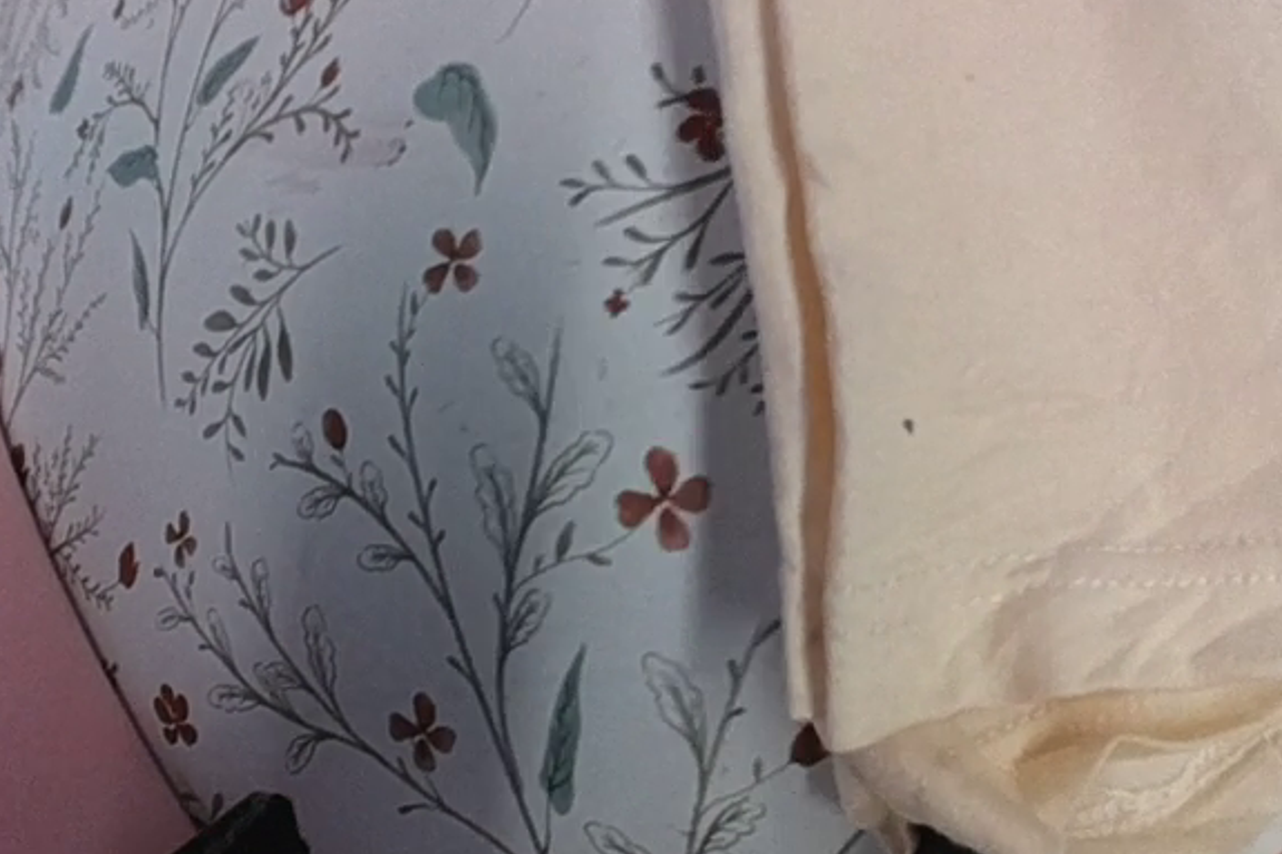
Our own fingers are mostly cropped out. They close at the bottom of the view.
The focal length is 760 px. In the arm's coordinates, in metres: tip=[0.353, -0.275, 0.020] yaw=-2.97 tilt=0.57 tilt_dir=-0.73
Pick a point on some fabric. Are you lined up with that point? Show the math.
Fabric: at (1031, 161)
Spot straight below the gripper: (659, 792)
Gap right in the image ≈ 0.053 m
Gap up in the image ≈ 0.090 m
Image right, in the arm's axes = (cos(yaw), sin(yaw)) = (cos(-2.97), sin(-2.97)) = (-0.985, -0.171)
Image up, in the arm's axes = (-sin(yaw), cos(yaw)) = (0.171, -0.985)
Move = gap right × image right + gap up × image up = 0.053 × (-0.985, -0.171) + 0.090 × (0.171, -0.985) = (-0.037, -0.098) m
Target = tip + move = (0.353, -0.275) + (-0.037, -0.098) = (0.316, -0.373) m
Length of the move = √((-0.037)² + (-0.098)²) = 0.105 m
Lined up (within 0.02 m)? 0.105 ≥ 0.02, so no
